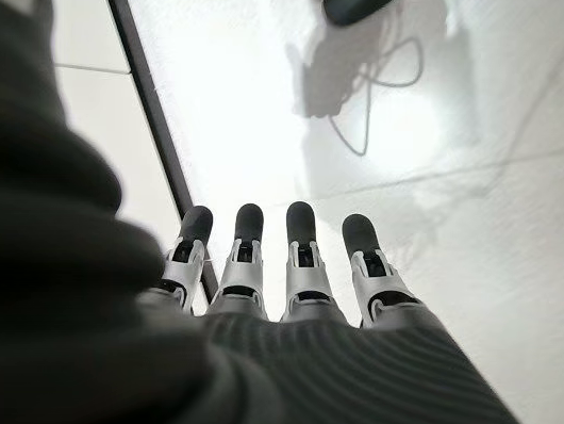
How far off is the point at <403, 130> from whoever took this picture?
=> about 55.6 cm
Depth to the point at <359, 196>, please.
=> about 60.4 cm
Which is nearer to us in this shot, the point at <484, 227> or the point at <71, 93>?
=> the point at <71, 93>
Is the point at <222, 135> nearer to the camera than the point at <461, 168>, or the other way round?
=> the point at <461, 168>
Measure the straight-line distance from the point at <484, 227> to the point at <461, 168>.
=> about 10.6 cm
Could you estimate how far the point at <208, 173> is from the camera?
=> about 65.6 cm
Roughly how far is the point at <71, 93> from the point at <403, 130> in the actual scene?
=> about 51.4 cm
